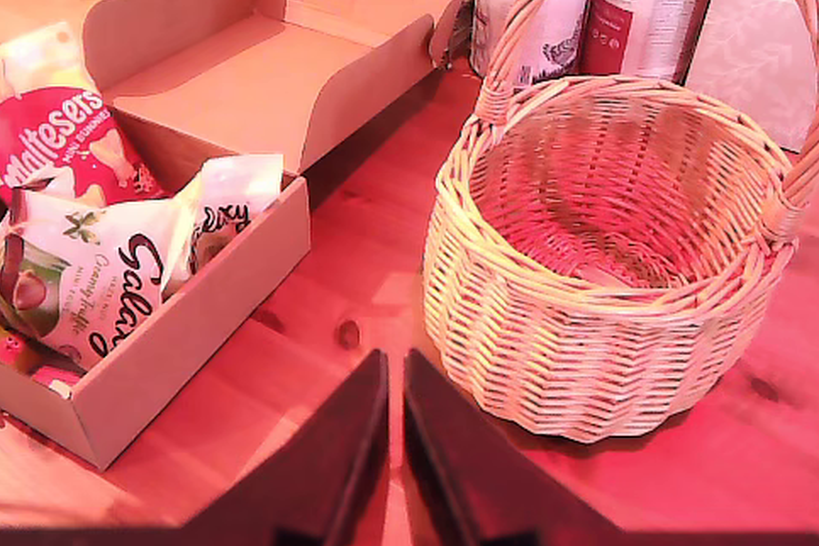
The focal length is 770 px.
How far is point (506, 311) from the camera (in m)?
0.367
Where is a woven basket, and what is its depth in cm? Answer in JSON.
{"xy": [618, 216], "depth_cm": 51.5}
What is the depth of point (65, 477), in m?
0.414
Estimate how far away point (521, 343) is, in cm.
36.9
